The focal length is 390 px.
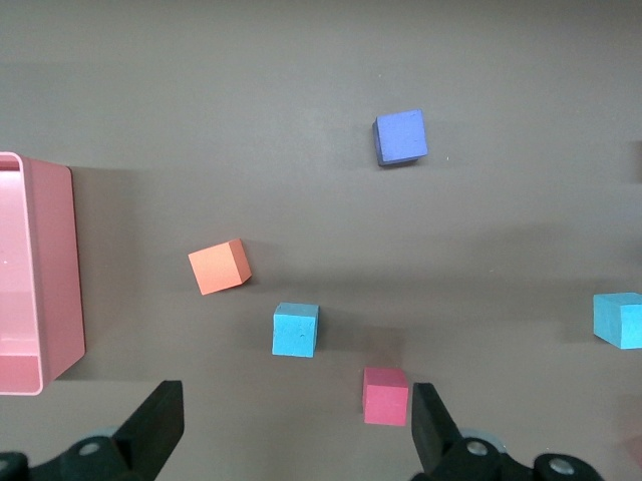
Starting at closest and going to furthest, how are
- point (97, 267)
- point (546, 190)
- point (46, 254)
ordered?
point (46, 254), point (546, 190), point (97, 267)

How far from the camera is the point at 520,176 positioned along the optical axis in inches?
21.99

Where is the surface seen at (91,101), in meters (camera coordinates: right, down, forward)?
(-0.342, -0.211, 0.567)

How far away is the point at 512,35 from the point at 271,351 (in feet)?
1.891

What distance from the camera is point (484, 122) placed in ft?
1.805

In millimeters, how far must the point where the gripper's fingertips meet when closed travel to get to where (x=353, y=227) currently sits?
426

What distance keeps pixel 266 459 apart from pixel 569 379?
49.8cm

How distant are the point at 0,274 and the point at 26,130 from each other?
0.226m

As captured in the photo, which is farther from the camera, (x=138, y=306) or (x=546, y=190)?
(x=138, y=306)

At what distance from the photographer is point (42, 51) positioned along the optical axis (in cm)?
56.0

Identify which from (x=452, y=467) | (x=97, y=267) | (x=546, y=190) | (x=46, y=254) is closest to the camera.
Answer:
(x=452, y=467)

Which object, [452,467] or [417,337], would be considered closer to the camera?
[452,467]

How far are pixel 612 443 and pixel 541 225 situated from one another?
369 mm

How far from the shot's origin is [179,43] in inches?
21.72

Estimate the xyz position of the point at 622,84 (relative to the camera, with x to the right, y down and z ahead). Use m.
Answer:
(0.415, -0.223, 0.536)

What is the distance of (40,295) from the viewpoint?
0.515 meters

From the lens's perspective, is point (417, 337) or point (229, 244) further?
point (417, 337)

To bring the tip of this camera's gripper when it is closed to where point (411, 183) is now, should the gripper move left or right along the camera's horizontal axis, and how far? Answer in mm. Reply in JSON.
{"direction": "right", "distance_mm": 138}

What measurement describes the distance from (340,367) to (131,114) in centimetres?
49.4

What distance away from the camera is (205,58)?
1.814ft

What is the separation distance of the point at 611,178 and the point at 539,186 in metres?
0.102

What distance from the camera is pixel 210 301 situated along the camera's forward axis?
1.976 feet

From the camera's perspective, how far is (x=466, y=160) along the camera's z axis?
558mm

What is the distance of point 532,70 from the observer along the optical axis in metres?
0.538

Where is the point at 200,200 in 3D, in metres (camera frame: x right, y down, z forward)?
(-0.186, -0.066, 0.582)

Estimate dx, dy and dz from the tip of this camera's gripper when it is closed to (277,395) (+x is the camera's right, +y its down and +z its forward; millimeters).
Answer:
(-64, 178, 455)

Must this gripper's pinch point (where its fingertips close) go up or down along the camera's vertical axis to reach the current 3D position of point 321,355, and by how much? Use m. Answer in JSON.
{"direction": "down", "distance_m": 0.110}
